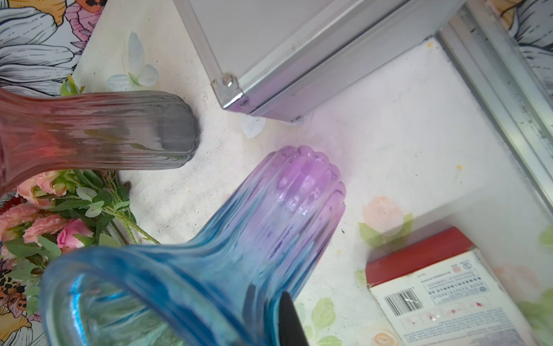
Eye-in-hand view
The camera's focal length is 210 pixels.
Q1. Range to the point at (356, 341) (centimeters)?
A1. 30.0 centimeters

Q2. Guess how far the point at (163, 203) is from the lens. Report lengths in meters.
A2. 0.386 meters

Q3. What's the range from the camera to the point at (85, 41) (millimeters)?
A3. 396 millimeters

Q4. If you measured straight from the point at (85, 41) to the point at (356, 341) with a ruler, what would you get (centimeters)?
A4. 67.2 centimeters

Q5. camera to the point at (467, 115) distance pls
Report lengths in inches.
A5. 8.9 inches

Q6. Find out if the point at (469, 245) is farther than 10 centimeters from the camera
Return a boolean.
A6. true

